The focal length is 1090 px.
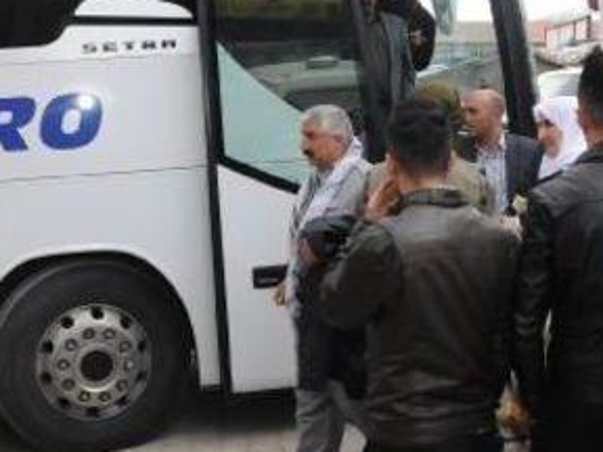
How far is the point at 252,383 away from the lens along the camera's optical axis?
5.80 m

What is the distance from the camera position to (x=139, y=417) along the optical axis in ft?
19.1

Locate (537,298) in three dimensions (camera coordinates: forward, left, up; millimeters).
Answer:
(2924, -627, -191)

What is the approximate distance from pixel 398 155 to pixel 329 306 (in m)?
0.45

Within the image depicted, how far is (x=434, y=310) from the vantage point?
2.86 metres

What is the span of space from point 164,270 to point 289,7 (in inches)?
60.4

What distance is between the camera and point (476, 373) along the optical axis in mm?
2939

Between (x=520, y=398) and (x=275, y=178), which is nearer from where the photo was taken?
(x=520, y=398)

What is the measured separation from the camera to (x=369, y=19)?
225 inches

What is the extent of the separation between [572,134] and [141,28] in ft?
7.54

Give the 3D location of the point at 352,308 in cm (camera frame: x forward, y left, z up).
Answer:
(284, -13, -21)

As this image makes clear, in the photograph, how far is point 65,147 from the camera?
18.2ft

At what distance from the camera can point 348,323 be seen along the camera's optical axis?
2883 millimetres

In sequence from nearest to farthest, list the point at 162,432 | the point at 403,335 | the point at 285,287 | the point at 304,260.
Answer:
the point at 403,335 < the point at 304,260 < the point at 285,287 < the point at 162,432

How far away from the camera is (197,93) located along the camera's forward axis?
562 centimetres

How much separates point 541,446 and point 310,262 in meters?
1.19

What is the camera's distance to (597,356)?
2.93 m

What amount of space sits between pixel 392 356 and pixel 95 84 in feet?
10.2

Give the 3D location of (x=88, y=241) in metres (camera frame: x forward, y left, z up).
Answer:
(5.65, 1.10, -0.08)

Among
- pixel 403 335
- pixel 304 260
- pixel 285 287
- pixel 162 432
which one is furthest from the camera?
pixel 162 432

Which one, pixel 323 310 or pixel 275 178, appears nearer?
pixel 323 310

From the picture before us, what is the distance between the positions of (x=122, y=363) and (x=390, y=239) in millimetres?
3307
